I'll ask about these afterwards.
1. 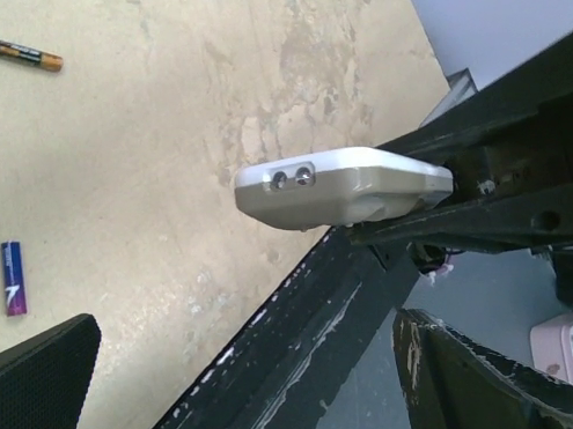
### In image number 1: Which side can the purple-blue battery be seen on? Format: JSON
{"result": "left"}

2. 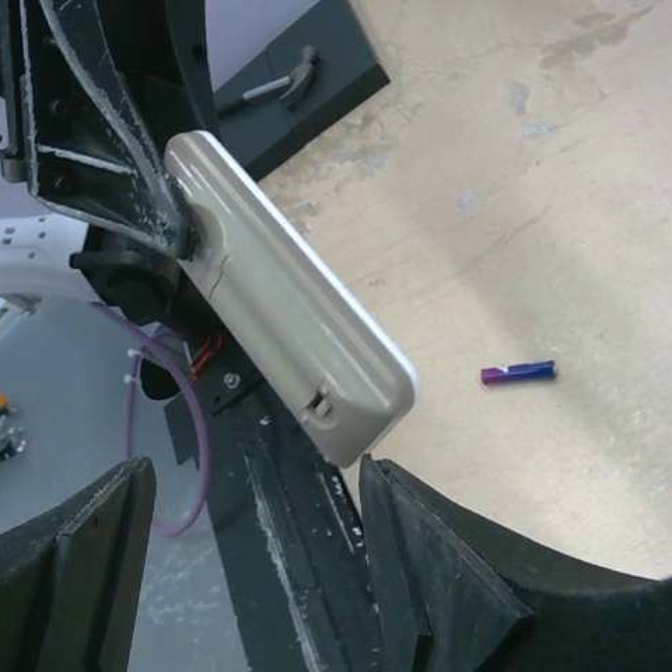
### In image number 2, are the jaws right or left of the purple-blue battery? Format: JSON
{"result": "left"}

